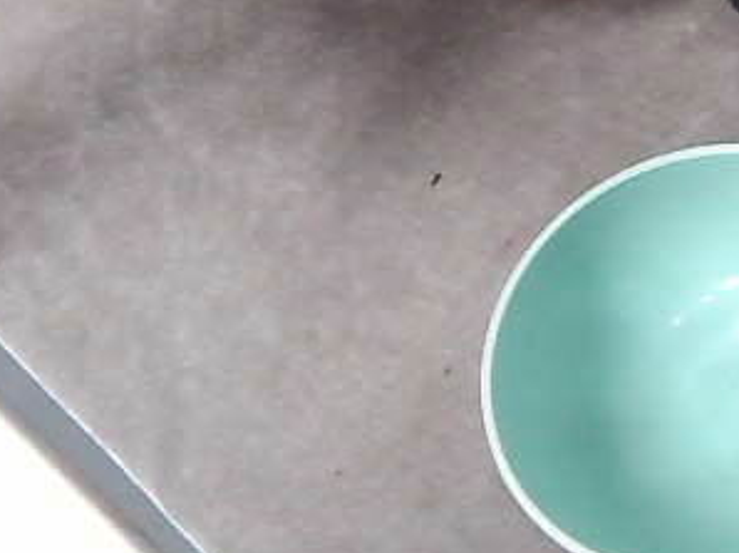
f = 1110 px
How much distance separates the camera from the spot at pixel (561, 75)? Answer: 40.4 cm.
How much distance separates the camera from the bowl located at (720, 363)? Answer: 32.2 cm.
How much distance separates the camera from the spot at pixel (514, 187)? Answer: 39.2 cm.
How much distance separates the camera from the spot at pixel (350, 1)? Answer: 47.3 cm.
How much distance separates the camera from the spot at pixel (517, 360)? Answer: 30.5 cm.
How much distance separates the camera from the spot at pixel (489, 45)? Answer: 42.6 cm.
